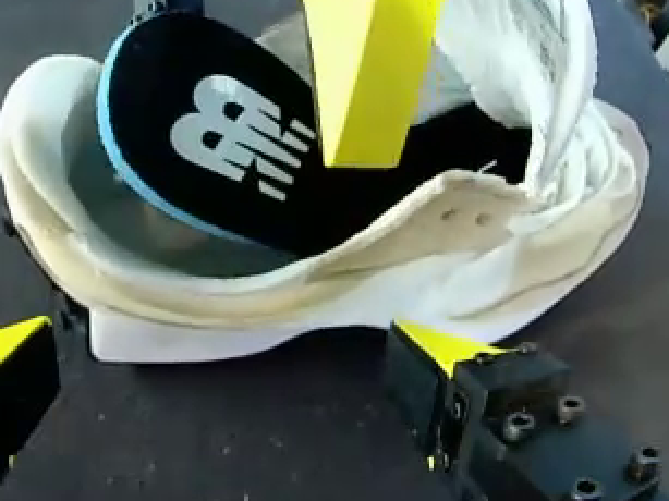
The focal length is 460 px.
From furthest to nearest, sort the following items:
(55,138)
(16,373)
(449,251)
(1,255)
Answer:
(1,255) > (449,251) > (55,138) > (16,373)

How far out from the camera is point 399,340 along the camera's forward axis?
0.357ft

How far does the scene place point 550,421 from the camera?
2.80 inches

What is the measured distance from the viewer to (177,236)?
0.407 ft

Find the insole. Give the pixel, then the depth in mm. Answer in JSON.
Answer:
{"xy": [208, 131], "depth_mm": 108}

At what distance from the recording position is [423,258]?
0.419 feet

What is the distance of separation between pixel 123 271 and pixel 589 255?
180 millimetres

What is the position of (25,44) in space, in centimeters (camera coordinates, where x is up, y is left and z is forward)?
(13.0, 20.0, 22.9)

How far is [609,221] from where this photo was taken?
0.172 meters

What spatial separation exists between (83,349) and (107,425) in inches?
1.41

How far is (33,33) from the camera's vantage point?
233 mm

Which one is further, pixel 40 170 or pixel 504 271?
pixel 504 271

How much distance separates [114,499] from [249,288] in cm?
12.5

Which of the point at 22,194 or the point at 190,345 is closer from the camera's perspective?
the point at 22,194

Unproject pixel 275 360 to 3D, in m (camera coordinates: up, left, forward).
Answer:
(-0.047, 0.023, 0.193)

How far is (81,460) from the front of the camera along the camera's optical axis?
0.161 metres

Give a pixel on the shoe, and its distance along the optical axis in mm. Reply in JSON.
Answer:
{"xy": [249, 316], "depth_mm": 125}

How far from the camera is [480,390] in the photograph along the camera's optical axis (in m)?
0.077

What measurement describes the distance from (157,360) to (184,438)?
3.6 cm
